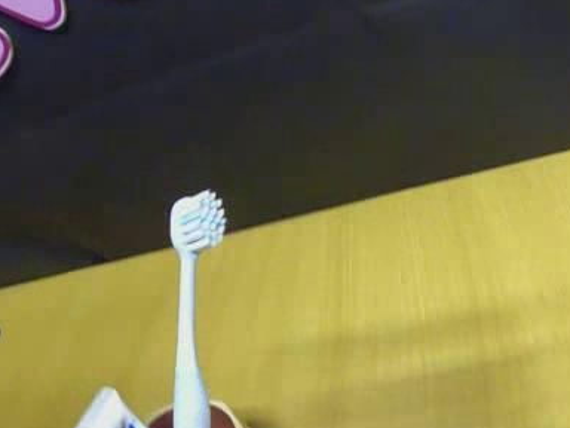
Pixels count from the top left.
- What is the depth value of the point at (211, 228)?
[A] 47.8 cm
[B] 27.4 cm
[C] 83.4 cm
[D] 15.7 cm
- [D]
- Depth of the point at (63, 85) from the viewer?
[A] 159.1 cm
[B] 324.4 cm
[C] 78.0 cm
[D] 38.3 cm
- [D]
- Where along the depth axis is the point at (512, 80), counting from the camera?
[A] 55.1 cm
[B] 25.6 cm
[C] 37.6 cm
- [C]
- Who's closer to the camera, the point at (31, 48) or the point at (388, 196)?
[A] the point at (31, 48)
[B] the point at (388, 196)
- [A]
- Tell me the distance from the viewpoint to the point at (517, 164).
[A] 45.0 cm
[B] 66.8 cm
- [A]
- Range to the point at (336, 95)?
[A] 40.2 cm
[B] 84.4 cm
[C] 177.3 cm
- [A]
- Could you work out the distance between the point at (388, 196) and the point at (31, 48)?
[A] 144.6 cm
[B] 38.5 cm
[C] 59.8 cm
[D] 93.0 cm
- [B]
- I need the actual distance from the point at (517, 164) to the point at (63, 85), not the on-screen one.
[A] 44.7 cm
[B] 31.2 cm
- [A]
